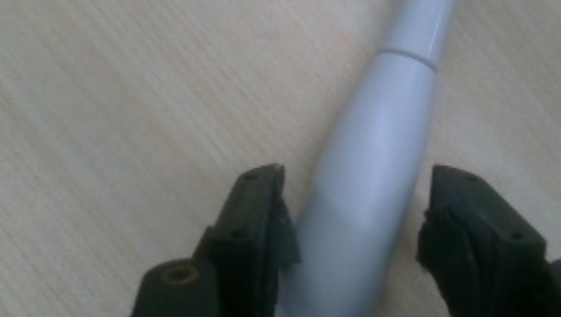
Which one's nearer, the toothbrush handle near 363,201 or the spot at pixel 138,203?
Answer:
The toothbrush handle near 363,201
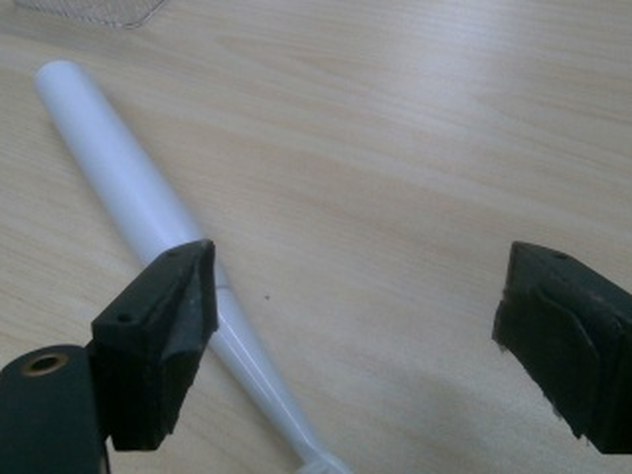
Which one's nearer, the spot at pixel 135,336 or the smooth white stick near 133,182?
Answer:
The spot at pixel 135,336
